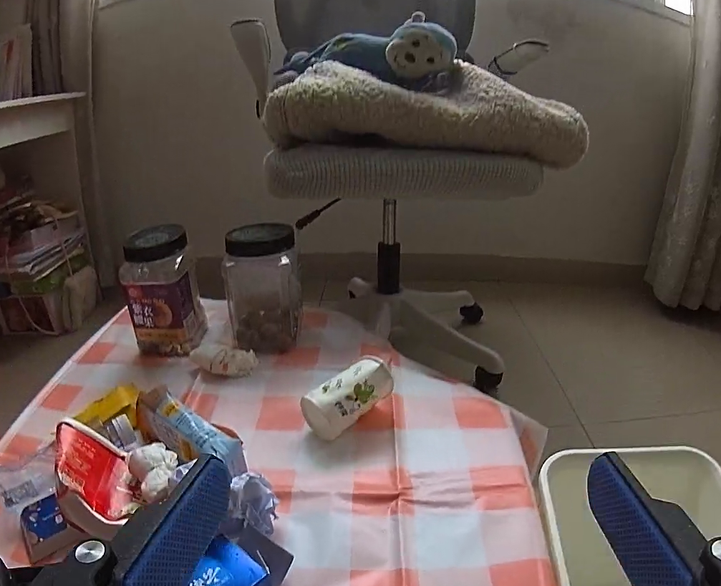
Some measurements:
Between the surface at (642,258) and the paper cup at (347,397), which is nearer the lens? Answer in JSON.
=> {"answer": "paper cup at (347,397)"}
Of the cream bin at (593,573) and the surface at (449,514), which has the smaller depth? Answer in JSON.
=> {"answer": "surface at (449,514)"}
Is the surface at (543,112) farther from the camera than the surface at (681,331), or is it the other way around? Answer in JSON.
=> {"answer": "surface at (681,331)"}
